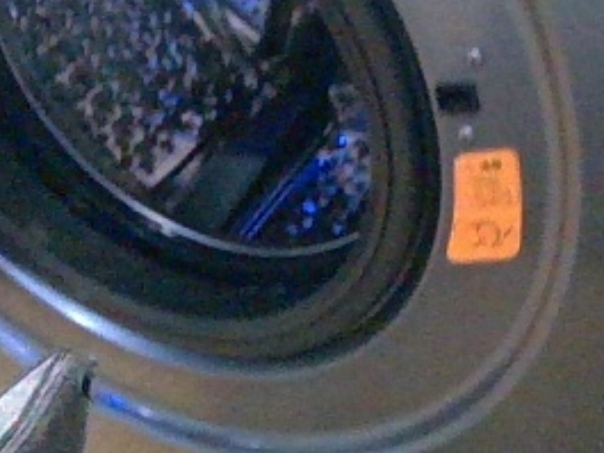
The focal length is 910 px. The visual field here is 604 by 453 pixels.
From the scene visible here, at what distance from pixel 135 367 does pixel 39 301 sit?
8.1 centimetres

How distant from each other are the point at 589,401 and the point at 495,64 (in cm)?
18.5

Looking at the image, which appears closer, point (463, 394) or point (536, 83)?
point (536, 83)

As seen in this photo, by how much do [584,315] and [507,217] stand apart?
60mm

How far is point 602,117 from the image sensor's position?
35.3 centimetres

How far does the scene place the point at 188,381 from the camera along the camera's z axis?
60.4cm

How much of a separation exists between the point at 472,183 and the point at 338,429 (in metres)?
0.217

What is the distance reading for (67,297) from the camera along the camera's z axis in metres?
0.635

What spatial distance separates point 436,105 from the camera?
0.389 metres

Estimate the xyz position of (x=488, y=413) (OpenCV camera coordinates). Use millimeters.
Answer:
(99, 98, 482)

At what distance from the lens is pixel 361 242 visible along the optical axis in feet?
1.543

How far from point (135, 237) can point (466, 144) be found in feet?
1.074

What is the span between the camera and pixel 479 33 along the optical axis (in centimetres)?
35.6

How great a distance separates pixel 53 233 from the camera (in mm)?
634

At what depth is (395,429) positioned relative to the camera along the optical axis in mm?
532

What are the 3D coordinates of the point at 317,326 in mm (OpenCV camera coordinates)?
(10, 56, 524)

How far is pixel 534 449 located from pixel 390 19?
24.7 centimetres

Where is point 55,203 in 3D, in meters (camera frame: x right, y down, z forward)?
(-0.171, -0.017, 0.646)

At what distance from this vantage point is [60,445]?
0.312 ft
